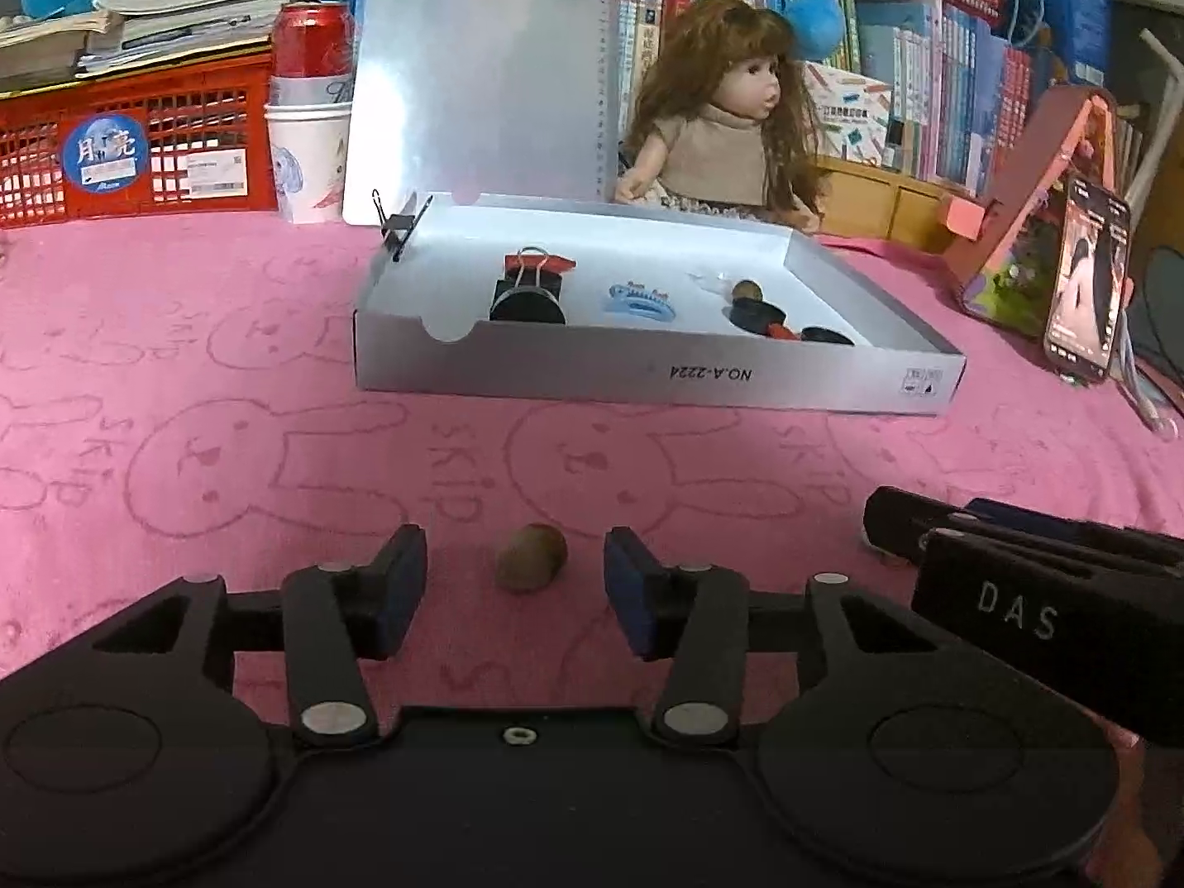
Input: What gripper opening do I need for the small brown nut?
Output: 0.020 m
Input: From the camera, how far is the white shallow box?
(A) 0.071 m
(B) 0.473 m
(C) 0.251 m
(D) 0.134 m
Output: (C) 0.251 m
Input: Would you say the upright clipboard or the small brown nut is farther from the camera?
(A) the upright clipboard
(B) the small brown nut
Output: (A) the upright clipboard
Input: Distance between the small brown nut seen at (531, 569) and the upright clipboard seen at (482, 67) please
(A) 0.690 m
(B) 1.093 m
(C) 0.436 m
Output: (C) 0.436 m
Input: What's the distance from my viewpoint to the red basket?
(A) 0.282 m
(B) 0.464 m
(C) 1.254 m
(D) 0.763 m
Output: (B) 0.464 m
